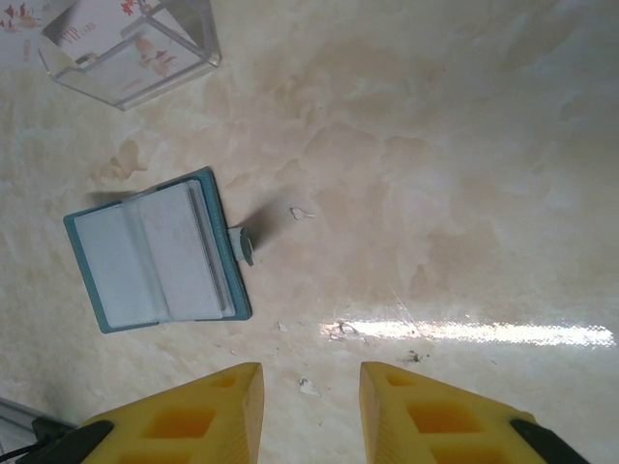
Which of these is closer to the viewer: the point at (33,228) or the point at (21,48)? The point at (21,48)
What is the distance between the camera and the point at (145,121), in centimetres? 27.2 centimeters
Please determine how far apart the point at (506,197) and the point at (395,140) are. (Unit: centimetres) 5.6 centimeters
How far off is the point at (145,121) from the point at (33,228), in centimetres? 23.8 centimeters
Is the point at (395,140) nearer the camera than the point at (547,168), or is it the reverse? The point at (547,168)
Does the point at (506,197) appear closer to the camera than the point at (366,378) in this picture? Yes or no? No
